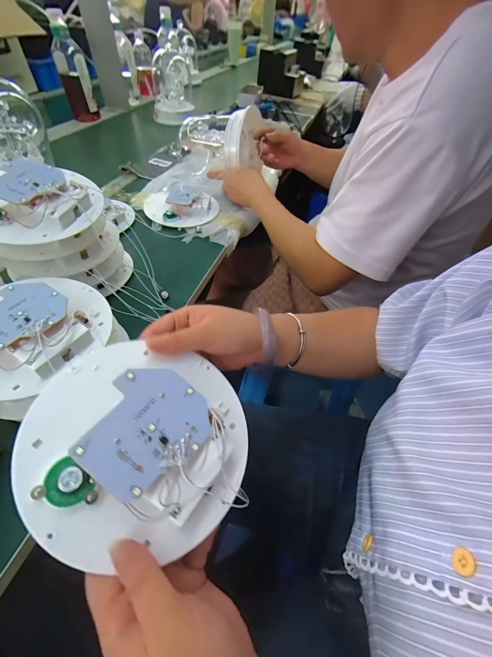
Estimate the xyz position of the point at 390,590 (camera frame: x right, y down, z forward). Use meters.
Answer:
(0.092, 0.166, 0.181)

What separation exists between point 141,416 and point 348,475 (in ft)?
0.99

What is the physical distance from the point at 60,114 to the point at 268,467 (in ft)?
4.54

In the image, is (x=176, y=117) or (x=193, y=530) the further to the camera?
(x=176, y=117)

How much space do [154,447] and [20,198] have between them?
12.34 inches

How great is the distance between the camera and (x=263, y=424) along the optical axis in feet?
1.28

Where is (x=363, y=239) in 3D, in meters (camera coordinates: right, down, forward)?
(0.161, -0.121, 0.390)

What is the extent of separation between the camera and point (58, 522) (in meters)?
0.17

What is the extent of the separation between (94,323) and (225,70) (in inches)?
71.24

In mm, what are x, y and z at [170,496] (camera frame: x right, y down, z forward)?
(-46, 103, 175)

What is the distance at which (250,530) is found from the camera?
0.36 m

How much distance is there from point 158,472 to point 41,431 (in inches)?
3.31

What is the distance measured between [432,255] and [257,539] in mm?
484

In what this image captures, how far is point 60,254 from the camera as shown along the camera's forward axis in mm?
359

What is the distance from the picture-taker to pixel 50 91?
1.03 metres

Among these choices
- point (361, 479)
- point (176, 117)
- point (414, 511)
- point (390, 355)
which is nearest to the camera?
point (414, 511)

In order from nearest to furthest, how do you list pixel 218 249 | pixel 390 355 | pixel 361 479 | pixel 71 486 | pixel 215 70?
pixel 71 486, pixel 361 479, pixel 390 355, pixel 218 249, pixel 215 70

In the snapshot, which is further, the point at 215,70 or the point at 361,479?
the point at 215,70

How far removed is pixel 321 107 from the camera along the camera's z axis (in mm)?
1126

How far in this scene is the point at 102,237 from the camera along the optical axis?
41.1 centimetres

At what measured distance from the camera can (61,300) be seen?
28.8 cm

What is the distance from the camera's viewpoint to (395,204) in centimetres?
35.5

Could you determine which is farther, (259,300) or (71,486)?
(259,300)
